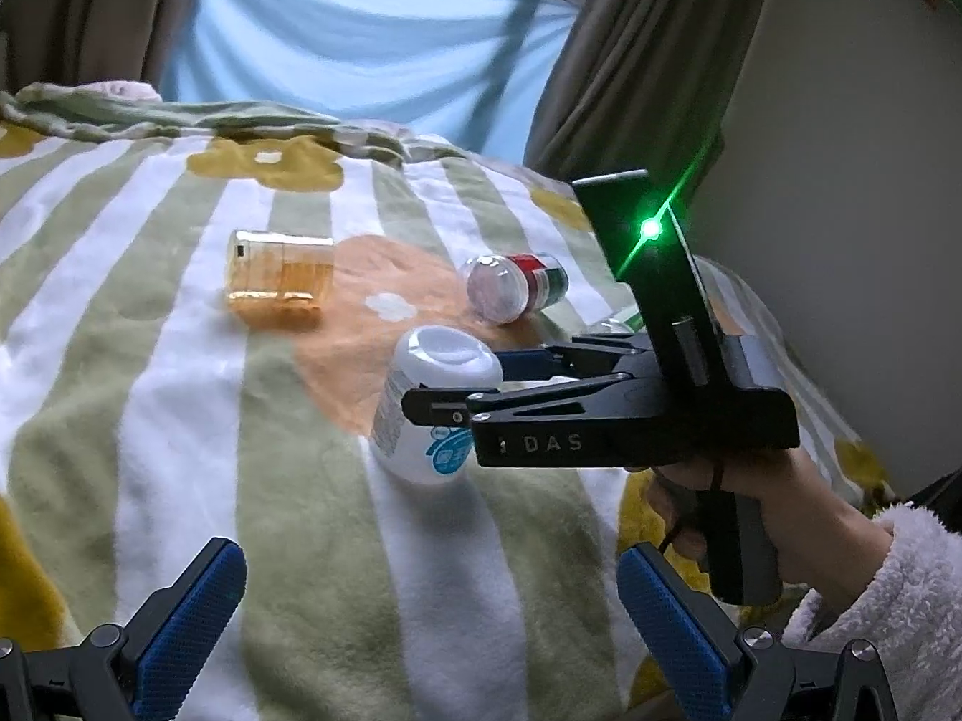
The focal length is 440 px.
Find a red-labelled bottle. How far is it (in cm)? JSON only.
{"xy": [516, 288], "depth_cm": 36.8}
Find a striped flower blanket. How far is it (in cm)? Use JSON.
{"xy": [183, 424], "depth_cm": 21.6}
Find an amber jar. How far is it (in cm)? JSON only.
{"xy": [281, 277], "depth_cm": 30.8}
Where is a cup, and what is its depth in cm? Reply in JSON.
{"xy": [444, 359], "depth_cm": 22.4}
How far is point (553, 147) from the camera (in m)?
1.04
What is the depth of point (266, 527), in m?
0.20
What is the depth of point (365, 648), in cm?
17.7
